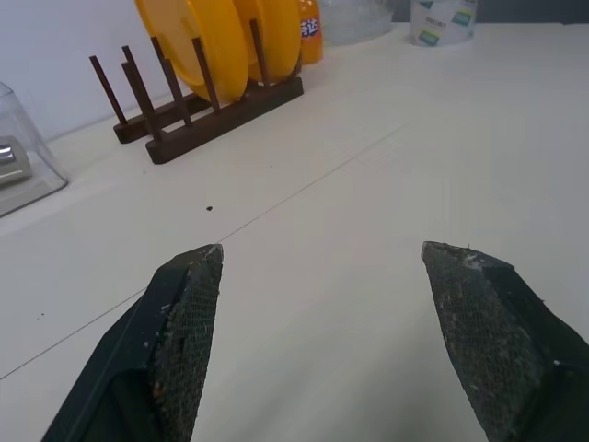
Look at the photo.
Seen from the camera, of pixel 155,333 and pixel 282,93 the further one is pixel 282,93.
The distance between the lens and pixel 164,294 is 7cm.
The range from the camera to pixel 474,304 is 8cm.
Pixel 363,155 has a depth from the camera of 30cm.
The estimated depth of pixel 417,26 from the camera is 52cm.
